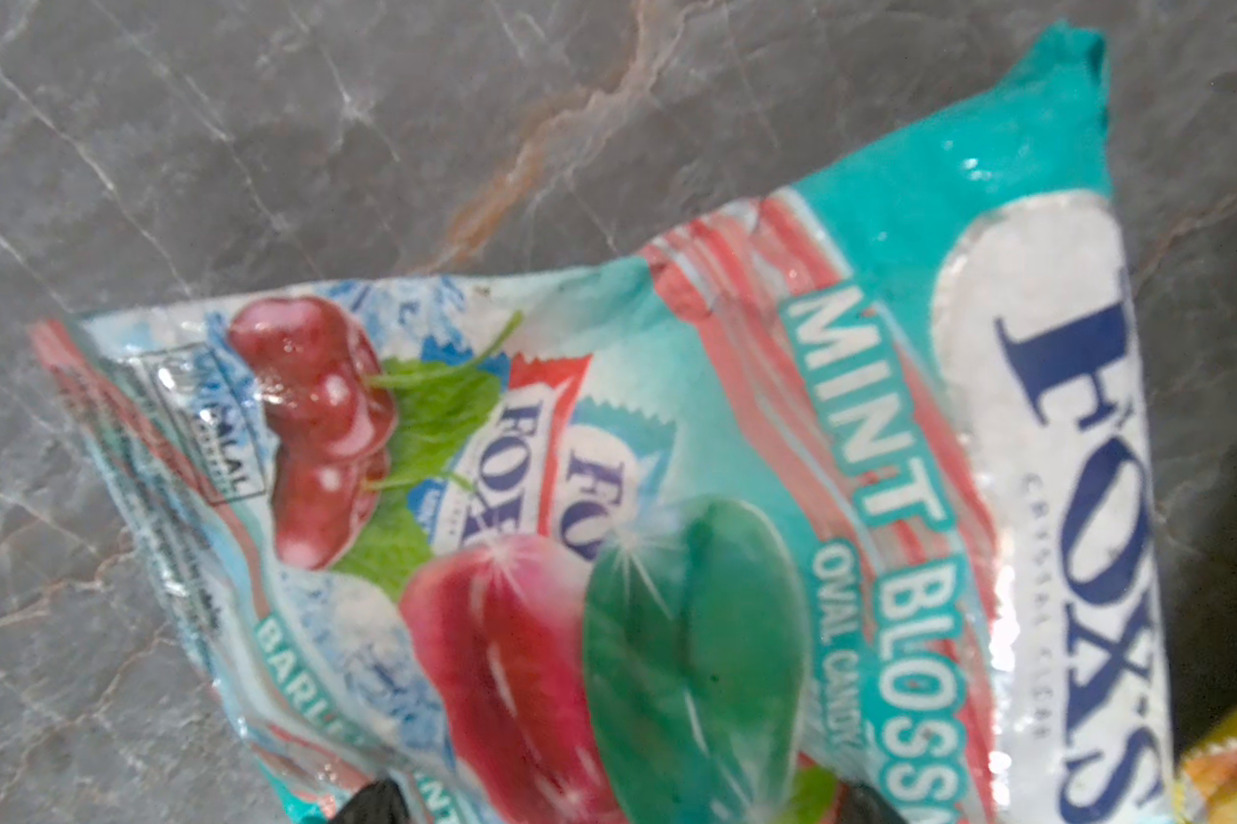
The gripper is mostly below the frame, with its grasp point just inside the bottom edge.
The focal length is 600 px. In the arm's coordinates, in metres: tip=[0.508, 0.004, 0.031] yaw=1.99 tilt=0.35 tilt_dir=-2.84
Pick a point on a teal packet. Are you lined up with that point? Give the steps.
Teal packet: at (657, 538)
Spot straight below the gripper: (612, 810)
Offset right in the image ≈ 0.005 m
Offset up in the image ≈ 0.045 m
Image right, in the arm's axes = (cos(yaw), sin(yaw)) = (cos(1.99), sin(1.99)) = (-0.407, 0.913)
Image up, in the arm's axes = (-sin(yaw), cos(yaw)) = (-0.913, -0.407)
Move = offset right · image right + offset up · image up = 0.005 · (-0.407, 0.913) + 0.045 · (-0.913, -0.407) = (-0.043, -0.014) m
Target = tip + move = (0.508, 0.004) + (-0.043, -0.014) = (0.465, -0.010) m
Length of the move = √((-0.043)² + (-0.014)²) = 0.045 m
Lined up (within 0.02 m)? 0.045 ≥ 0.02, so no
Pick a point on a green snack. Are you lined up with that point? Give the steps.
Green snack: at (693, 605)
Spot straight below the gripper: (612, 810)
Offset right in the image ≈ 0.009 m
Offset up in the image ≈ 0.038 m
Image right, in the arm's axes = (cos(yaw), sin(yaw)) = (cos(1.99), sin(1.99)) = (-0.407, 0.913)
Image up, in the arm's axes = (-sin(yaw), cos(yaw)) = (-0.913, -0.407)
Move = offset right · image right + offset up · image up = 0.009 · (-0.407, 0.913) + 0.038 · (-0.913, -0.407) = (-0.038, -0.007) m
Target = tip + move = (0.508, 0.004) + (-0.038, -0.007) = (0.470, -0.003) m
Length of the move = √((-0.038)² + (-0.007)²) = 0.039 m
Lined up (within 0.02 m)? 0.039 ≥ 0.02, so no
